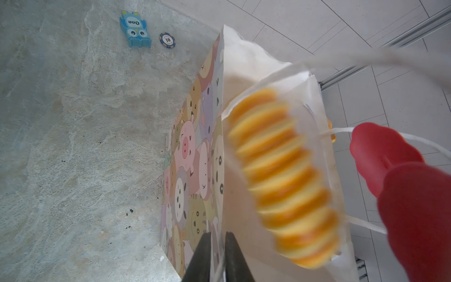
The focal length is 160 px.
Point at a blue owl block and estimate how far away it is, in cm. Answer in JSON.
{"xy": [134, 25], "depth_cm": 34.9}
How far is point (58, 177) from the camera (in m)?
0.25
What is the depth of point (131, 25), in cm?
34.7
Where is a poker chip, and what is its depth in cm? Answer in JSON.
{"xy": [166, 38], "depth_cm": 39.9}
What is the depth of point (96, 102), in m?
0.30
